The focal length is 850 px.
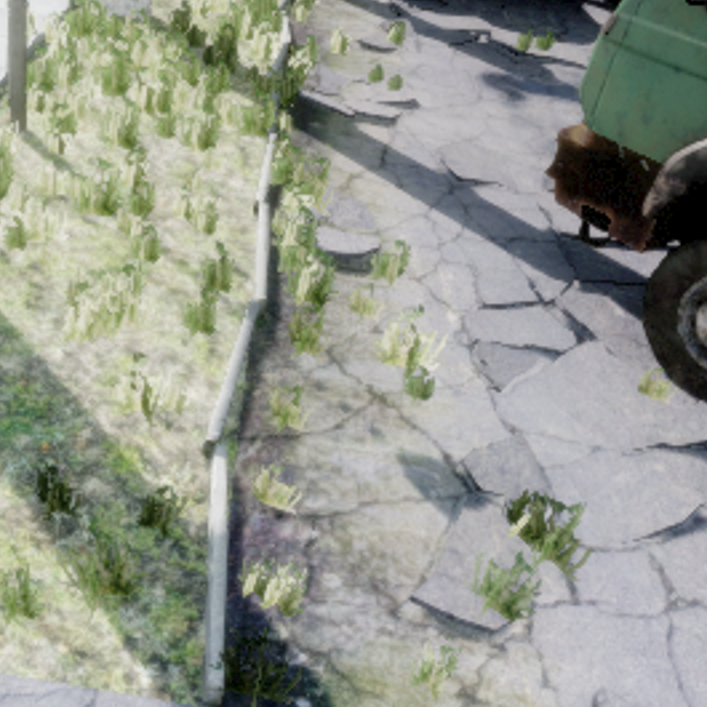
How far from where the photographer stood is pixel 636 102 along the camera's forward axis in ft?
20.0

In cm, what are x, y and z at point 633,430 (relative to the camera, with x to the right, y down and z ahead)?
(179, 48, 608)

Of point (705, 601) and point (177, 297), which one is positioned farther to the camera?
point (177, 297)

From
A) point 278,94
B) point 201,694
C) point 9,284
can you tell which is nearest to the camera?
point 201,694

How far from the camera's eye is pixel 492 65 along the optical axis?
12.0m

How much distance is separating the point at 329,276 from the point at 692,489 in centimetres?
268

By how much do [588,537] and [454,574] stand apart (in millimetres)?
970

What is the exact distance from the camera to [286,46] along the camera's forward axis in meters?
10.7

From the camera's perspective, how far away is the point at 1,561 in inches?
163

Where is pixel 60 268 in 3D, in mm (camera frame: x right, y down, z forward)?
(-2225, -648, 6142)

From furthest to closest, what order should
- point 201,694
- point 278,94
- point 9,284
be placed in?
point 278,94 → point 9,284 → point 201,694

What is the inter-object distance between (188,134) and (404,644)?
549 centimetres

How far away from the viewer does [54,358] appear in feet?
17.6

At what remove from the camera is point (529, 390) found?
20.4 feet

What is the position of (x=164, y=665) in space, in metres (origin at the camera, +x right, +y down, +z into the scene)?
(-0.89, 1.42, 3.95)

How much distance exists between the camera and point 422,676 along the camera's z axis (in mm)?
4190

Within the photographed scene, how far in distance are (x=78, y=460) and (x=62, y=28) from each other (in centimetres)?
631

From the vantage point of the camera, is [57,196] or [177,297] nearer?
[177,297]

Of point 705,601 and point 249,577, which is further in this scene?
point 705,601

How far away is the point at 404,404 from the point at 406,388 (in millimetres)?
173

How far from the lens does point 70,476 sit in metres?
4.47

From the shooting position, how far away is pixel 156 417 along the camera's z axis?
517 centimetres

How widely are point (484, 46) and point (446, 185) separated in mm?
5033
